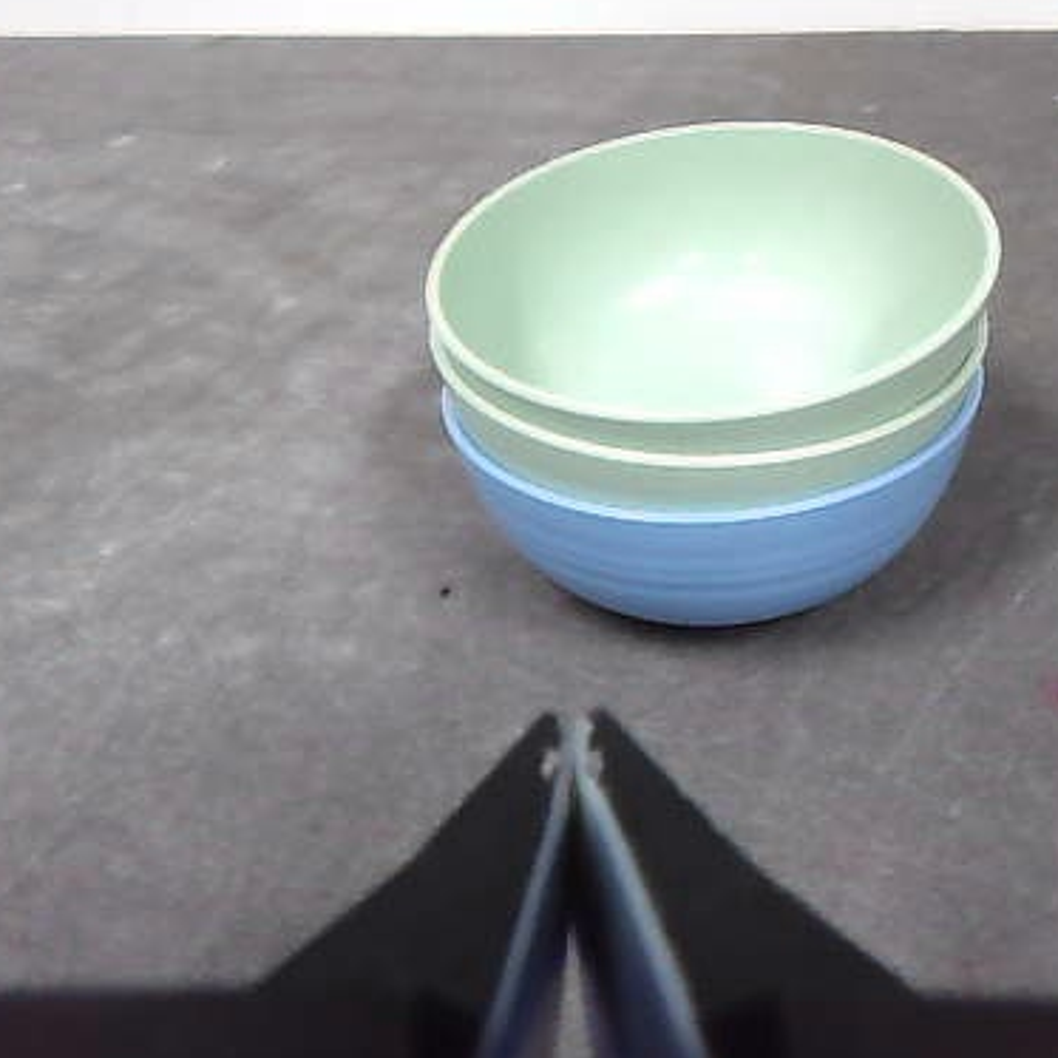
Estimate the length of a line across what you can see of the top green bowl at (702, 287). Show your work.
Actual size ~ 12.7 cm
Opposite edges: (429, 287), (988, 287)
Size in pixels = 988 - 429 = 559 px
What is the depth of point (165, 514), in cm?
39.4
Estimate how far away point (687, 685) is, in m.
0.312
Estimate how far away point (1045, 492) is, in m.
0.360
